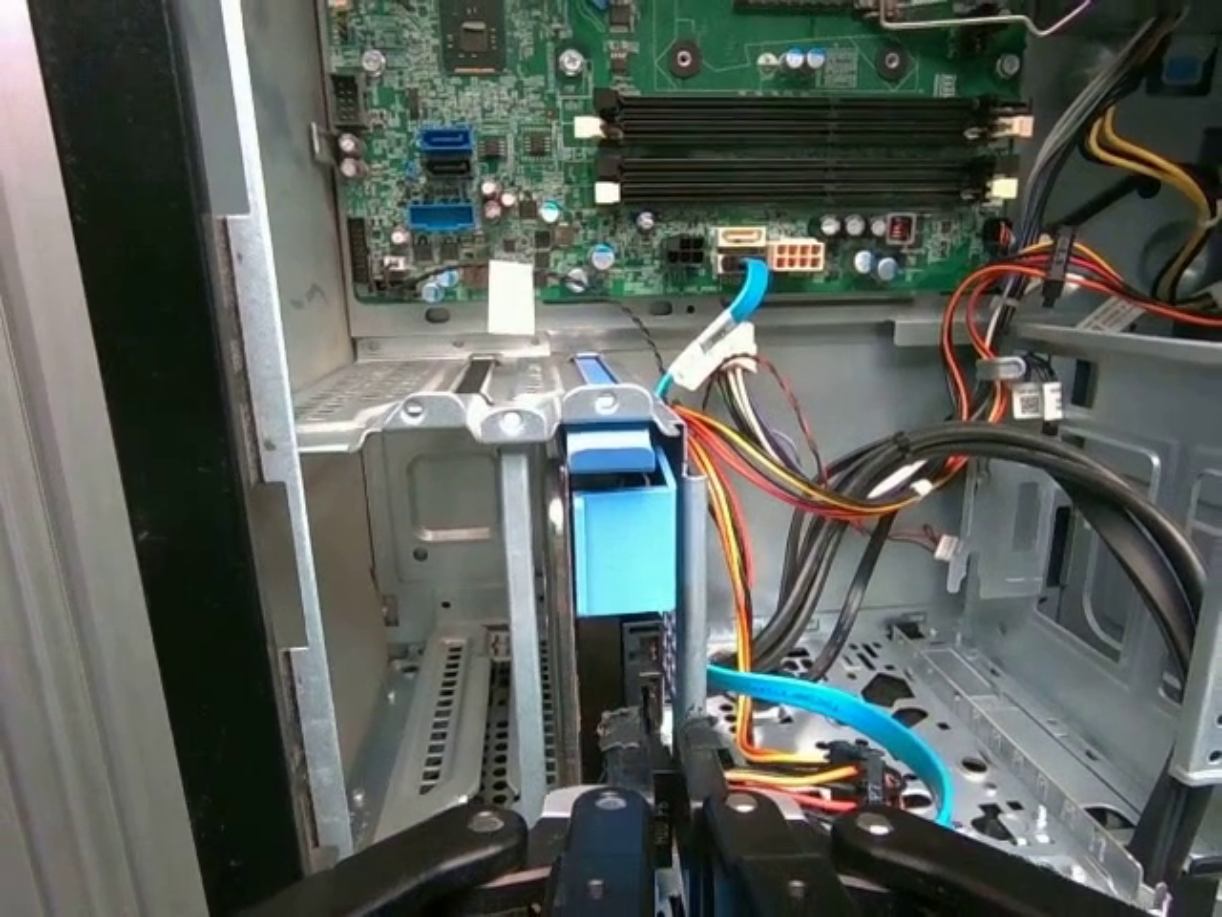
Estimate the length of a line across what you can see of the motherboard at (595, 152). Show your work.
Physical size ≈ 24.0 cm
Edge pixels: (335, 152), (1012, 152)
Size in the image = 1012 - 335 = 677 px
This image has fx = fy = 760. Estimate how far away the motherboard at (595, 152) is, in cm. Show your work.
Depth = focal length · physical size / size in the image = 760 · 24.0 / 677 = 26.9 cm
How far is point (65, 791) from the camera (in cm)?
32.6
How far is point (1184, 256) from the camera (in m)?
0.262
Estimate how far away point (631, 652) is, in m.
0.165
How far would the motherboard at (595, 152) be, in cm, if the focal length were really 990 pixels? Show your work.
Depth = focal length · physical size / size in the image = 990 · 24.0 / 677 = 35.1 cm
